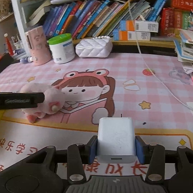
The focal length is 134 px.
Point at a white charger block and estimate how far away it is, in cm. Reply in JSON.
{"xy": [115, 136], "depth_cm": 13.1}
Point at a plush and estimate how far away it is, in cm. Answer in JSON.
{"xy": [52, 99], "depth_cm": 23.9}
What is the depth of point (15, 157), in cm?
20.1
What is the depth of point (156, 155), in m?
0.08
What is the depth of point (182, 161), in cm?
6.8
